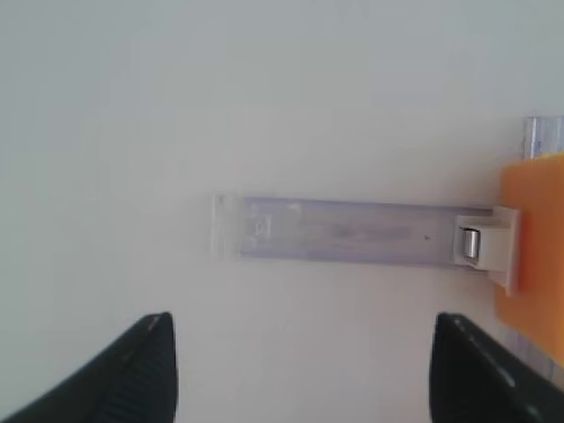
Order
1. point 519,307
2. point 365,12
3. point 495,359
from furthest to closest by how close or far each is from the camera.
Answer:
point 365,12
point 519,307
point 495,359

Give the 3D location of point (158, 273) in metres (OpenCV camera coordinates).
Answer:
(-0.070, 0.035, 0.316)

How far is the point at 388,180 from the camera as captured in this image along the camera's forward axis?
0.998ft

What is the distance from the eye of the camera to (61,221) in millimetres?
317

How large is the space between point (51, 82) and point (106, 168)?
5.6cm

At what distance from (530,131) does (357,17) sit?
0.112 meters

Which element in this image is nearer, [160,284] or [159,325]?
[159,325]

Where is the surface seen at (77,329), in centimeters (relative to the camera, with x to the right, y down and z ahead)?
(-11.6, 6.7, 32.0)

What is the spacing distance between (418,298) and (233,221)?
11.2 centimetres

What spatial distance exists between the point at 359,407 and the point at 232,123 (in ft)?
0.577

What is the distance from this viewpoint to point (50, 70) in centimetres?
31.3

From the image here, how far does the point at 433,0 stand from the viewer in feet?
0.972

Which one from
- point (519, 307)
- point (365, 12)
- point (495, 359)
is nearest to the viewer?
point (495, 359)

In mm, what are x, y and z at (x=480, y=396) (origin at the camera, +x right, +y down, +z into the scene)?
(32, 30, 90)

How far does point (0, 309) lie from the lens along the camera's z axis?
12.68 inches

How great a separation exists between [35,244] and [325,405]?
18.8cm

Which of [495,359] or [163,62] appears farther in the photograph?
[163,62]

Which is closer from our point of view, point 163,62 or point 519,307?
point 519,307

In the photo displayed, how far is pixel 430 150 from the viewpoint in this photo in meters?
0.301

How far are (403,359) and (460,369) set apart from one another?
222 mm

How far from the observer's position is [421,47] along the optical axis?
298 millimetres

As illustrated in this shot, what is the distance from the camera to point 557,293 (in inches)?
8.44

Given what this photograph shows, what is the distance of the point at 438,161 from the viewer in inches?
11.87
